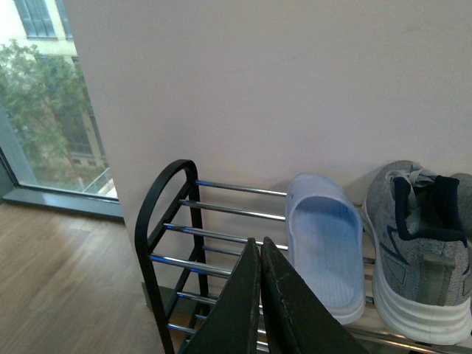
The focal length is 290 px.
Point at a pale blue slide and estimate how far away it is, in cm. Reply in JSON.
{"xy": [323, 223], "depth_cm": 40.0}
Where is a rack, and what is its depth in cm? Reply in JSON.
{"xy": [194, 206], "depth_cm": 46.2}
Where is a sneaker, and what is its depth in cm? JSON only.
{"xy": [422, 272], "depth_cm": 24.1}
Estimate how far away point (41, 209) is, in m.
1.335
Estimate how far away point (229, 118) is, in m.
0.479
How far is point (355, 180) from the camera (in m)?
0.484
